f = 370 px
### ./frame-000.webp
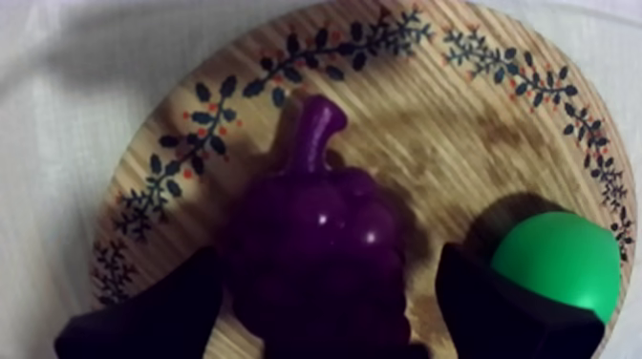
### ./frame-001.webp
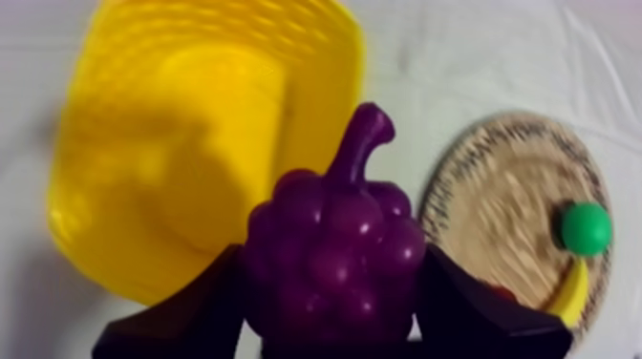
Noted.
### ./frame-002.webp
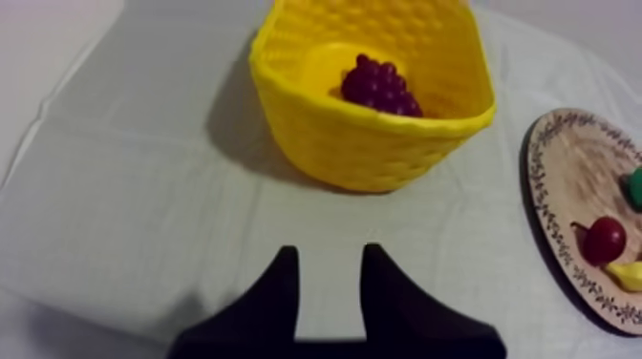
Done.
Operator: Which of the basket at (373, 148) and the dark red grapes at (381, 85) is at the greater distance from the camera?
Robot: The dark red grapes.
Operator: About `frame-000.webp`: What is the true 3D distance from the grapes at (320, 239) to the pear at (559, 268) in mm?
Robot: About 102 millimeters.
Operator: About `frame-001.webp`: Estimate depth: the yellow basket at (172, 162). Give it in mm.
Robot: About 311 millimeters.
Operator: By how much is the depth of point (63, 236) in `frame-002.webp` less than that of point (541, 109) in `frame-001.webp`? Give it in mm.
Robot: 128 millimeters.
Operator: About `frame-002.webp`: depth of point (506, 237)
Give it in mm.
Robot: About 329 millimeters.
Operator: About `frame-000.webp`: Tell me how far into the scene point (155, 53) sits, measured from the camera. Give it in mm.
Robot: About 141 millimeters.
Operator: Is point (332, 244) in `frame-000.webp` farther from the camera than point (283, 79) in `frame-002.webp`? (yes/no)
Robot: No.
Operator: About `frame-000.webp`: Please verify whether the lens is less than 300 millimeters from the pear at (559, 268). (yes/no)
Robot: Yes.
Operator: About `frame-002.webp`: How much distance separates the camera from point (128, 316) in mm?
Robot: About 249 millimeters.
